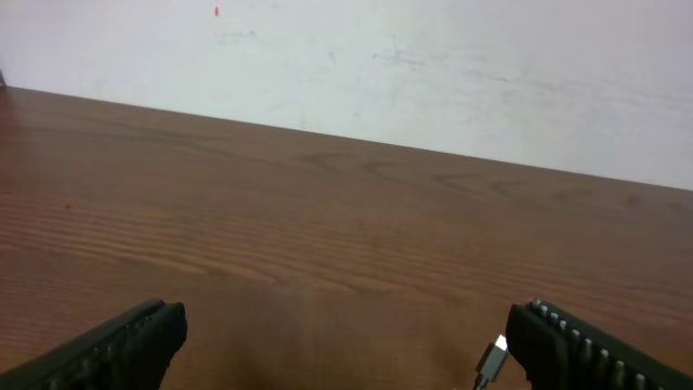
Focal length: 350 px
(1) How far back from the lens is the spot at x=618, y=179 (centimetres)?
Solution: 66.2cm
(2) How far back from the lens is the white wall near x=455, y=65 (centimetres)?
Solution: 55.7cm
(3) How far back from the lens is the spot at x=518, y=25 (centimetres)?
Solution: 52.7cm
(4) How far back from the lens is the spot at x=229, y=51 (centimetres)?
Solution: 54.6cm
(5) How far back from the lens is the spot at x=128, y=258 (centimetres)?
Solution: 31.3cm
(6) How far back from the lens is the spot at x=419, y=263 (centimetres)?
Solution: 37.0cm
